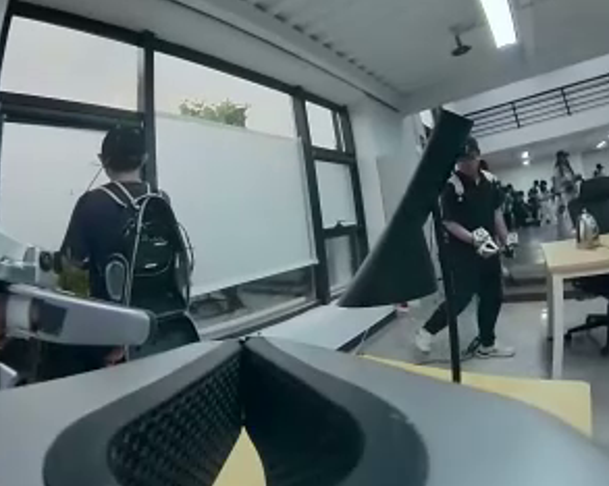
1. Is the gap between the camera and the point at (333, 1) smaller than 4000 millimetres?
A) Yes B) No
A
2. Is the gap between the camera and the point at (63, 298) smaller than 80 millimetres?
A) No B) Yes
A
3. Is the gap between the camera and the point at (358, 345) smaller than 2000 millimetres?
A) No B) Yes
A
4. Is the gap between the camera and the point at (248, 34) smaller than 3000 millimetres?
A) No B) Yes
B
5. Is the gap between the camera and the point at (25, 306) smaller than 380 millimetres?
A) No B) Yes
B
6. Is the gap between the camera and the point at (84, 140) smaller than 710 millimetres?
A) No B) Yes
A
